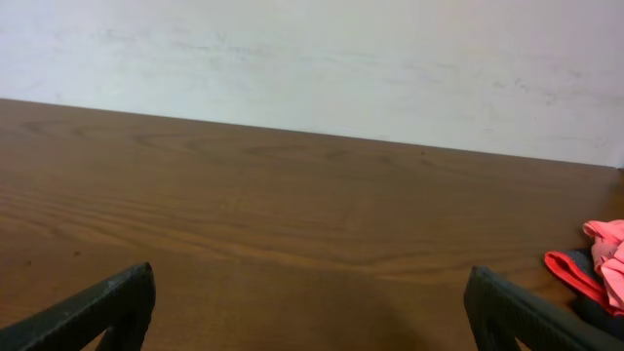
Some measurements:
If I wanted my jaws lined up with the pink fabric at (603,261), how far would I slide sideways? No need to be exact.
right: 27 cm

gripper pushed 9 cm where it points... still short of the pink fabric?
yes

